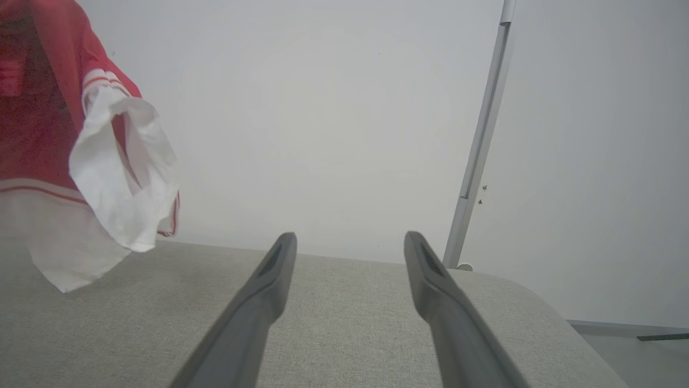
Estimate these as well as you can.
The actual distance between the spot at pixel <103, 320> and the spot at pixel <327, 355> is close to 25.6 centimetres.
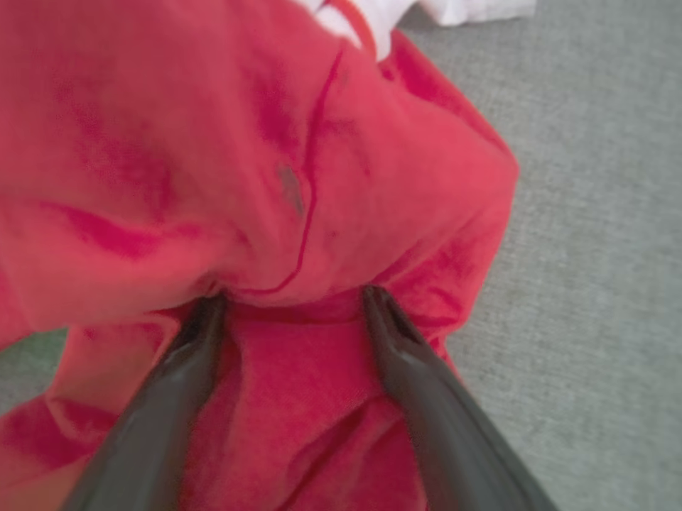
The actual distance between the spot at pixel <541, 330> and the spot at pixel <595, 67> is close to 10.9 centimetres.
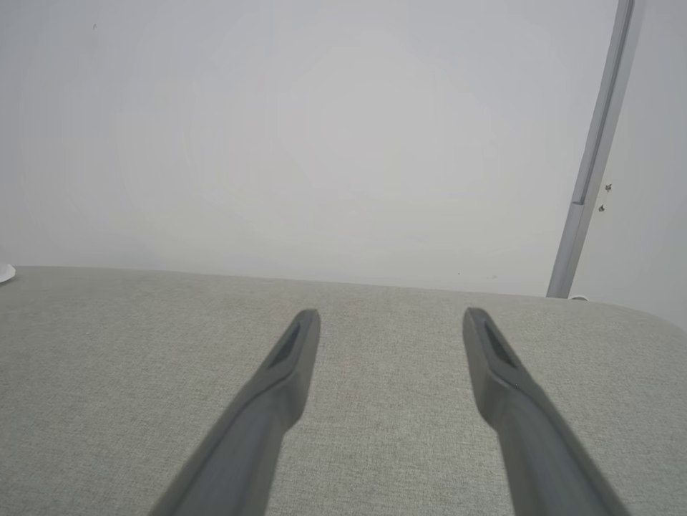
The actual distance between the spot at pixel <350, 178> and the spot at pixel <67, 56> is close to 48.9 centimetres.
